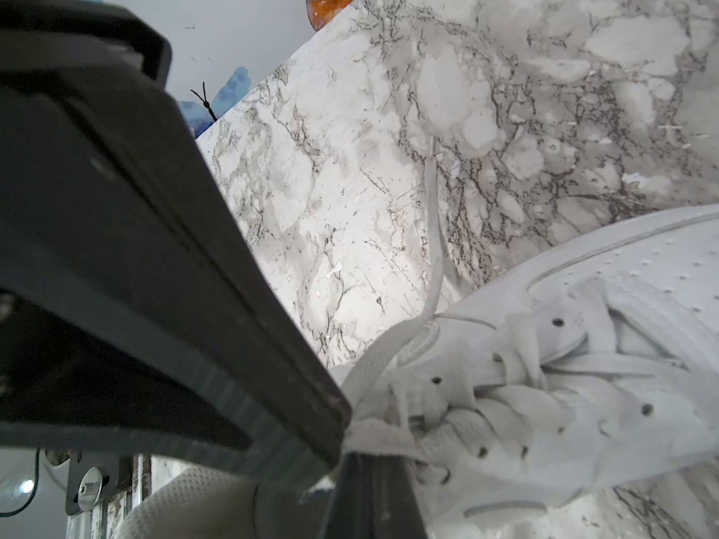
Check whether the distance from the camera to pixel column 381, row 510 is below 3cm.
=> no
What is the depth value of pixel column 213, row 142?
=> 41.5cm
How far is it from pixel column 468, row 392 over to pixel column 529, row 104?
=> 21.2cm
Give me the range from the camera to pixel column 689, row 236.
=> 13.1cm
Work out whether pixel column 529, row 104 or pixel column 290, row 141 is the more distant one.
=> pixel column 290, row 141
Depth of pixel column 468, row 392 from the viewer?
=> 10.7cm
